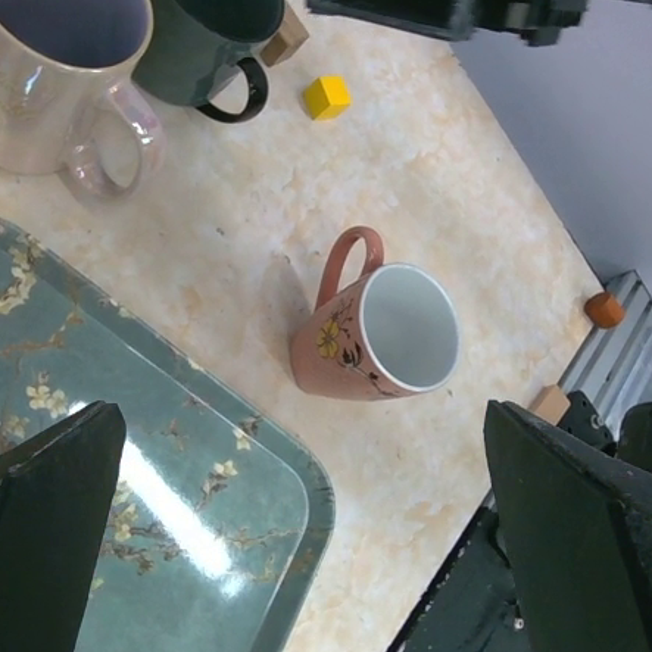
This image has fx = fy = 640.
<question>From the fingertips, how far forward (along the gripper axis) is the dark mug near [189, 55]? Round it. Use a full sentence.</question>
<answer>Moving straight along its axis, the tool tip reaches the level of the dark mug near [189, 55] after 31 cm.</answer>
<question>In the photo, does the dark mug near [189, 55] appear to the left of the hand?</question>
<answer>yes</answer>
